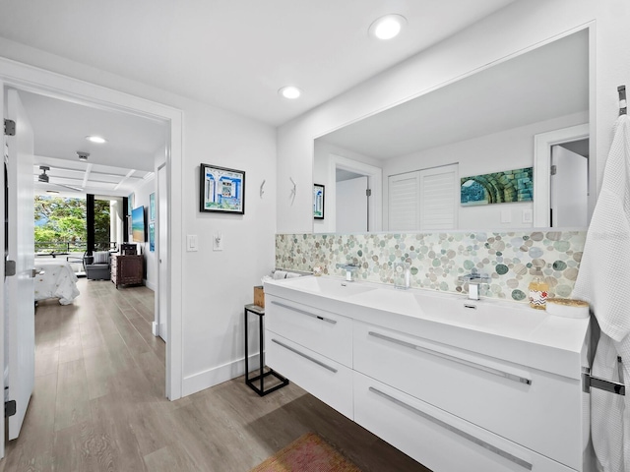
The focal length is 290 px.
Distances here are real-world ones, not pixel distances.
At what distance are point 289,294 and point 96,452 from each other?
1402 millimetres

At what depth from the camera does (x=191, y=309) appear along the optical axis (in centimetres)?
223

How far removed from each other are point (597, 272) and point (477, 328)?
507mm

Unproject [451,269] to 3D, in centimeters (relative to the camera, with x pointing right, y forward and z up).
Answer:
(74, 155, -18)

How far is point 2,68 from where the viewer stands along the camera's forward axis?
152 centimetres

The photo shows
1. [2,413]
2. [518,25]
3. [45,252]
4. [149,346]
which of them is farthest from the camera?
[45,252]

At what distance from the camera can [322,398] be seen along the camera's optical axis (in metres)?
1.50

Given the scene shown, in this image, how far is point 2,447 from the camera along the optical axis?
5.09ft

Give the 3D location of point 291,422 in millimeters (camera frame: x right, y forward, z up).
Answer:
(-153, 1896, -1231)

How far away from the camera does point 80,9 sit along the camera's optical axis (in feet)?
4.42

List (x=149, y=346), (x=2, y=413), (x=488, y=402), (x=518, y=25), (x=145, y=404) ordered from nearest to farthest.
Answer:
(x=488, y=402)
(x=518, y=25)
(x=2, y=413)
(x=145, y=404)
(x=149, y=346)

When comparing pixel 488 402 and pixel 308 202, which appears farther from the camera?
pixel 308 202

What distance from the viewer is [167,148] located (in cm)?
217

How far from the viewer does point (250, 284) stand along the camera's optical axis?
2576 millimetres

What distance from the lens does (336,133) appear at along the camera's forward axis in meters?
2.17

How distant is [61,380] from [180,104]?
247 cm

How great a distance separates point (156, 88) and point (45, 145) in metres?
2.53

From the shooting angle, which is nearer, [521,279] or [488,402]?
[488,402]

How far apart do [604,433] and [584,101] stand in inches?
47.9

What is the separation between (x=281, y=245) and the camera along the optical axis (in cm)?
271

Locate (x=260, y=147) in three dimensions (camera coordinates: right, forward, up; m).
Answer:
(-0.50, 2.63, 0.81)

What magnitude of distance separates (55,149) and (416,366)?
15.9ft
